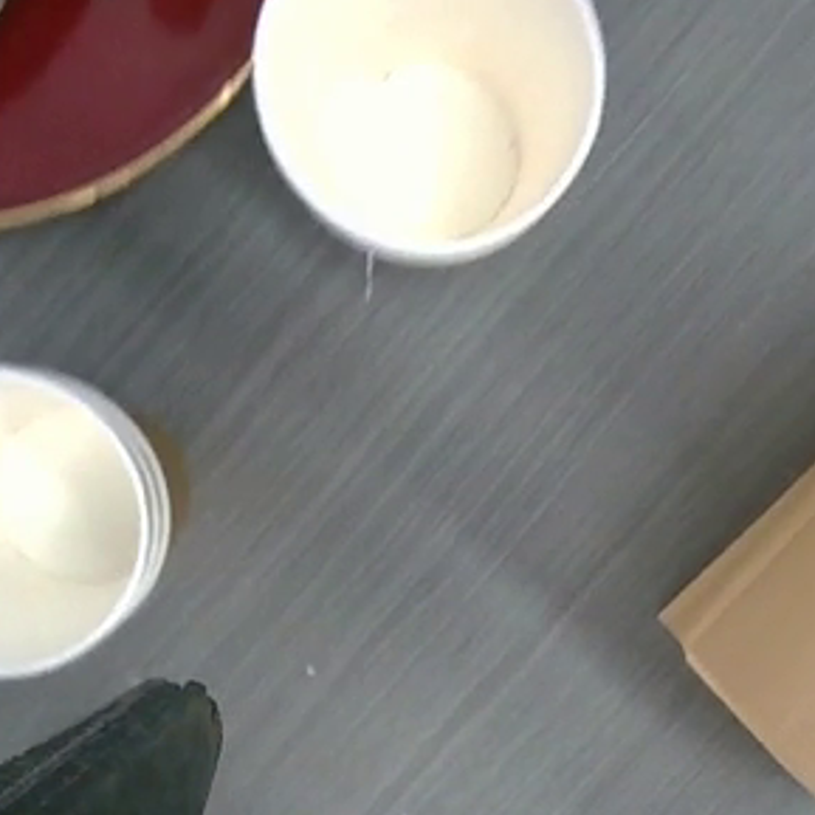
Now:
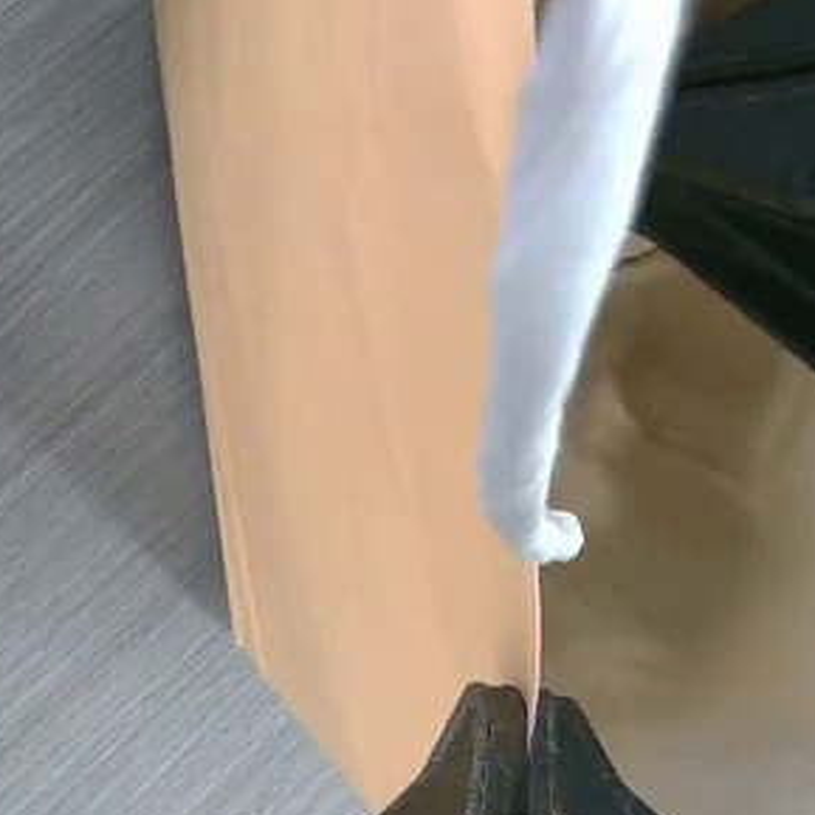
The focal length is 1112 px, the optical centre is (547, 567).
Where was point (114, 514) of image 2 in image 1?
[640, 632]
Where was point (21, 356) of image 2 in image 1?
[564, 517]
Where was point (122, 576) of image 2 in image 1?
[650, 681]
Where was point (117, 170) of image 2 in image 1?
[624, 361]
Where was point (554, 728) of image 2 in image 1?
on the gripper
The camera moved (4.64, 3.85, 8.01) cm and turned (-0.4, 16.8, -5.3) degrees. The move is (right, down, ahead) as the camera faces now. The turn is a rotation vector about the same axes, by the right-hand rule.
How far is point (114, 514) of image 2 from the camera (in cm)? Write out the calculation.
Match in image 1: (640, 632)
Lens distortion: small
With the camera's turn undone = (640, 632) rotated by (0.4, -16.8, 5.3) degrees = (304, 618)
Shift in x = 304 - 114 = 190 px
Pixels from centre = 304 - 547 = -243 px
Depth = (focal length * move right - pixels from centre * move ahead) / shift = (1112 * 4.64 - (-243) * 8.01) / 190 = (5159.68 - (-1946.43)) / 190 = 7106.11 / 190 = 37.4 cm
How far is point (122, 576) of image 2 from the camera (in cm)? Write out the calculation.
Match in image 1: (650, 681)
Lens distortion: small
With the camera's turn undone = (650, 681) rotated by (0.4, -16.8, 5.3) degrees = (310, 669)
Shift in x = 310 - 122 = 188 px
Pixels from centre = 310 - 547 = -237 px
Depth = (focal length * move right - pixels from centre * move ahead) / shift = (1112 * 4.64 - (-237) * 8.01) / 188 = (5159.68 - (-1898.37)) / 188 = 7058.05 / 188 = 37.5 cm
